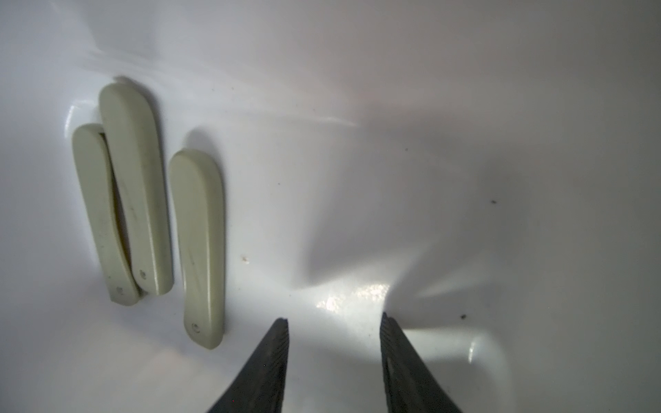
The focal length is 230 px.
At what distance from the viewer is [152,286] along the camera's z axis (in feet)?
0.461

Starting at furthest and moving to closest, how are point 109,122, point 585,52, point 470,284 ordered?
point 109,122 → point 470,284 → point 585,52

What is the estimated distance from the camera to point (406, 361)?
0.238 feet

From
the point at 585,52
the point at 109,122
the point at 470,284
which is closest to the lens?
the point at 585,52

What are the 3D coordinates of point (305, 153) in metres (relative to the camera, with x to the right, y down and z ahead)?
(-0.010, -0.018, 0.090)

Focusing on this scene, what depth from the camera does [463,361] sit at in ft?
0.310

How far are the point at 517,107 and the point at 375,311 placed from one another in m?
0.085

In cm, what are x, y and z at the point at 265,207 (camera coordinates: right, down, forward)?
(-2.9, 0.2, 10.3)

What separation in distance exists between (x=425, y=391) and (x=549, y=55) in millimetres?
91

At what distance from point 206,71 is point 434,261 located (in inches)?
4.51

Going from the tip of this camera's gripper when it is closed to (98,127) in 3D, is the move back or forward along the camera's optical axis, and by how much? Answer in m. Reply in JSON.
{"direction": "forward", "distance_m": 0.030}

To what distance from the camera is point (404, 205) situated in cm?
8.6

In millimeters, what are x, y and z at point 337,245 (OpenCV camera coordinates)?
(3, 17, 99)

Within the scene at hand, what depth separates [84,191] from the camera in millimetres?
139

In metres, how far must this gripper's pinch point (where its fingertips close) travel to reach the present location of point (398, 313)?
0.029

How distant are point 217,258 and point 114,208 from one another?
8.0 centimetres

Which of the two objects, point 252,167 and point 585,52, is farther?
point 252,167

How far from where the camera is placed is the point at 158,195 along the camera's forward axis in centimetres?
12.6

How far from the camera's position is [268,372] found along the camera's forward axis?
0.071 meters

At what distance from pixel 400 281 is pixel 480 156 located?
52 millimetres

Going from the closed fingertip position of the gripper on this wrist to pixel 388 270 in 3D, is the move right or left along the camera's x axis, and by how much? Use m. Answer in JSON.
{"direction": "right", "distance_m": 0.023}

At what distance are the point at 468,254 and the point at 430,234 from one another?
1.5 cm

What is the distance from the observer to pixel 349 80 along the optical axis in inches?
2.97

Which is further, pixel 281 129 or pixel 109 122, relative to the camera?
pixel 109 122

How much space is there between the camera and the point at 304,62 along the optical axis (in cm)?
7.8

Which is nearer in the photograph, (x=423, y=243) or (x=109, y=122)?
(x=423, y=243)

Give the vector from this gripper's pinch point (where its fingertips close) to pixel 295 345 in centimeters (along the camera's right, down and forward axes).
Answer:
(-1.9, 1.8, 2.3)
